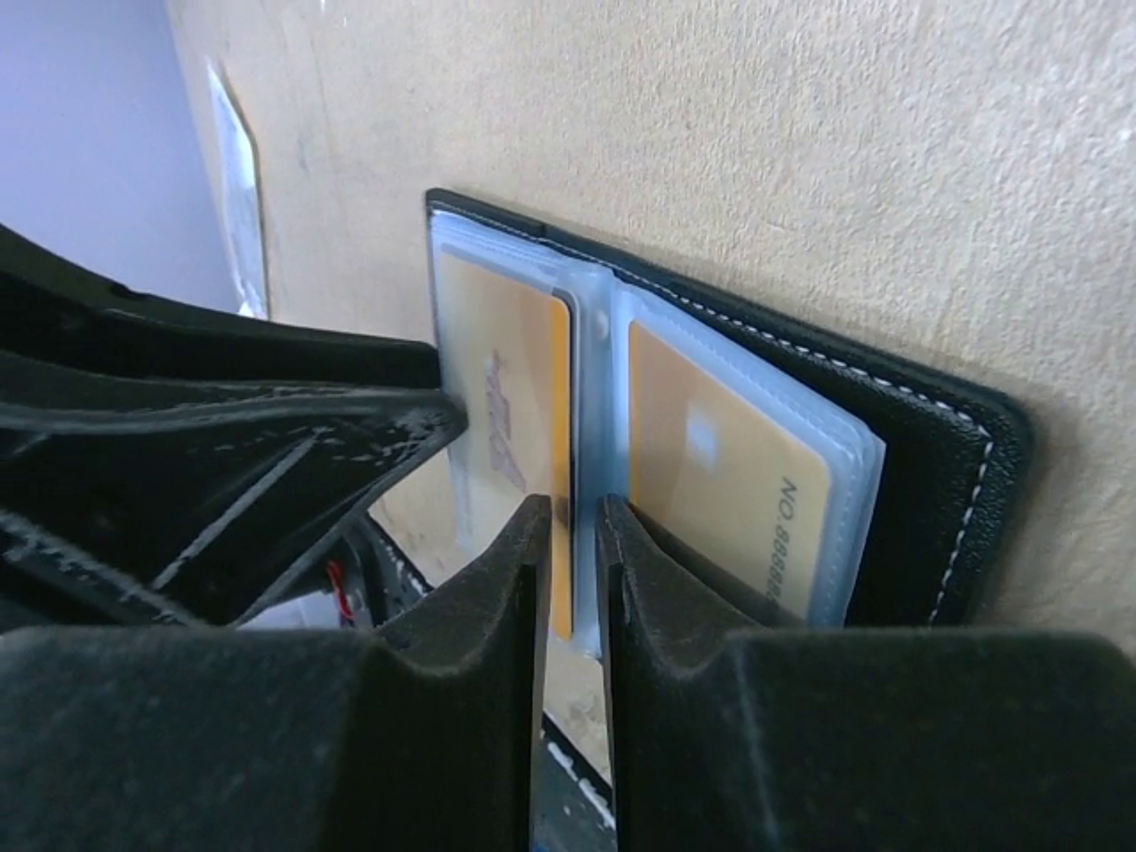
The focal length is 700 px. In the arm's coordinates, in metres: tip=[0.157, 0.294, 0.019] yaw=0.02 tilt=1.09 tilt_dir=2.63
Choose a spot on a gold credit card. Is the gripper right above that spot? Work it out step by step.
Gold credit card: at (503, 329)
Going straight down, the gripper lands at: (576, 508)
Gap right in the picture ≈ -0.025 m
Gap up in the picture ≈ 0.034 m
Picture right, in the arm's axes = (cos(yaw), sin(yaw)) = (cos(0.02), sin(0.02)) = (1.000, 0.020)
Picture up, in the arm's axes = (-sin(yaw), cos(yaw)) = (-0.020, 1.000)
Move = gap right · picture right + gap up · picture up = -0.025 · (1.000, 0.020) + 0.034 · (-0.020, 1.000) = (-0.026, 0.034) m
Goal = tip + move = (0.157, 0.294) + (-0.026, 0.034) = (0.131, 0.328) m
Distance to move = √((-0.026)² + 0.034²) = 0.043 m
Lined up (within 0.02 m)? 0.043 ≥ 0.02, so no
